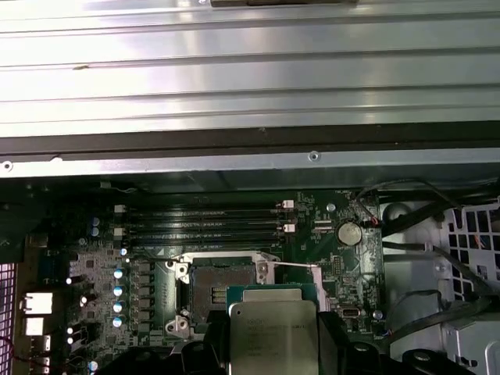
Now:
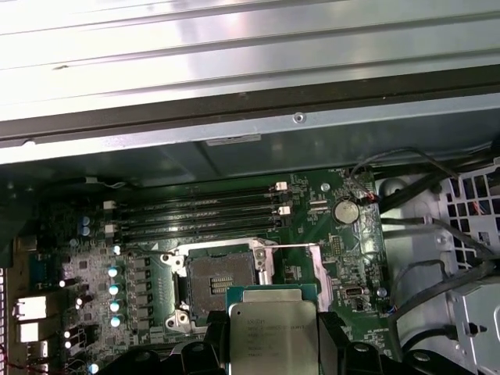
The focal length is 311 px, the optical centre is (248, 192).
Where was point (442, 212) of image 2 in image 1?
[443, 240]
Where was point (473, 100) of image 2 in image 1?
[481, 152]
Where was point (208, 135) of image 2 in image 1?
[228, 166]
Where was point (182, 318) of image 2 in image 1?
[182, 324]
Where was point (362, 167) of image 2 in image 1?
[369, 192]
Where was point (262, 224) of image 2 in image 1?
[266, 239]
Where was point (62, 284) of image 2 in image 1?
[68, 282]
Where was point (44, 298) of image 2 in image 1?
[51, 294]
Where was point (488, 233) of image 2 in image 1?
[486, 268]
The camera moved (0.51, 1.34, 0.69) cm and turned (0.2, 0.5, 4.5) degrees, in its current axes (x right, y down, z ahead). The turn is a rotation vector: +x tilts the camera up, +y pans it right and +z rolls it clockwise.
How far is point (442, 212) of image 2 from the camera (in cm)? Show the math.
Match in image 1: (443, 240)
Lens distortion: small
With the camera's turn undone = (443, 240) rotated by (-0.2, -0.5, -4.5) degrees = (443, 226)
Shift in y = 226 − 212 = 14 px
Pixels from centre = 226 − 192 = 34 px
Depth = (focal length × move down − pixels from centre × move ahead) ÷ shift = (311 × 1.34 − 34 × 0.69) ÷ 14 = (416.74 − 23.46) ÷ 14 = 393.28 ÷ 14 = 28.1 cm
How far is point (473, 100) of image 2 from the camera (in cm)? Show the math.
Match in image 1: (481, 152)
Lens distortion: small
With the camera's turn undone = (481, 152) rotated by (-0.2, -0.5, -4.5) degrees = (473, 135)
Shift in y = 135 − 100 = 35 px
Pixels from centre = 135 − 192 = -57 px
Depth = (focal length × move down − pixels from centre × move ahead) ÷ shift = (311 × 1.34 − (-57) × 0.69) ÷ 35 = (416.74 − (-39.33)) ÷ 35 = 456.07 ÷ 35 = 13.0 cm
